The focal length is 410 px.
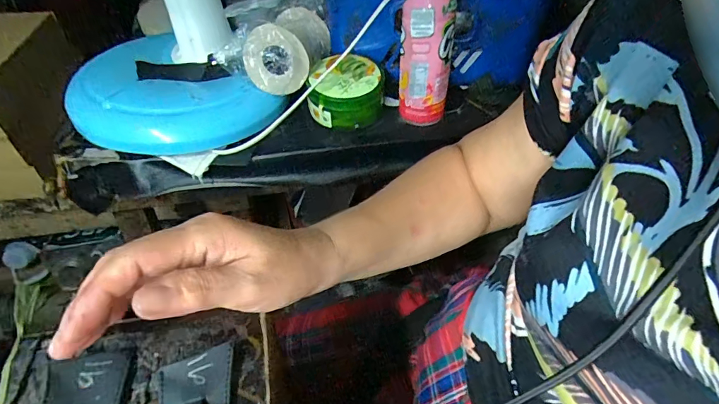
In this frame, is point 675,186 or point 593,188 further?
point 593,188

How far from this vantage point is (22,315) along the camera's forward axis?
246 mm

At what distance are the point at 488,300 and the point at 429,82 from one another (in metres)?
0.301

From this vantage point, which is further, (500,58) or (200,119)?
(500,58)

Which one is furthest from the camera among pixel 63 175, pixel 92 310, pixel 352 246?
pixel 63 175

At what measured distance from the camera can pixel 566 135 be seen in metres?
0.249

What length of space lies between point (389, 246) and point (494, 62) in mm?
382

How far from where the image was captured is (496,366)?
26.9cm

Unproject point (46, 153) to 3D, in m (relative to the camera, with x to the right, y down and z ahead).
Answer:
(-0.501, -0.077, 0.660)

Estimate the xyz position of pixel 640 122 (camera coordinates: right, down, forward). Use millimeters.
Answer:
(129, -37, 190)

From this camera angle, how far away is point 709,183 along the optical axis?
17.4 cm

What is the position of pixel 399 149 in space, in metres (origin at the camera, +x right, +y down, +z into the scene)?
(0.054, -0.071, 0.557)

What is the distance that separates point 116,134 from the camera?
0.496 m

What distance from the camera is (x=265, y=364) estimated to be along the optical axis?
235 millimetres

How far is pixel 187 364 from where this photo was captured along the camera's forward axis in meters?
0.225

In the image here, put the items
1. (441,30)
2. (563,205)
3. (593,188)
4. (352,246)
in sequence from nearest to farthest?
1. (593,188)
2. (563,205)
3. (352,246)
4. (441,30)

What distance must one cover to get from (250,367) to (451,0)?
0.414m

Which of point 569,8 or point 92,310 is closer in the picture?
point 92,310

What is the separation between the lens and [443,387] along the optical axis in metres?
0.310

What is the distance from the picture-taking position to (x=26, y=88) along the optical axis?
2.062 feet

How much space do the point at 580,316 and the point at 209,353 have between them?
0.198m

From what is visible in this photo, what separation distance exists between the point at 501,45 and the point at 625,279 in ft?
1.435

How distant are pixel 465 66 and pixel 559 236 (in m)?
0.410
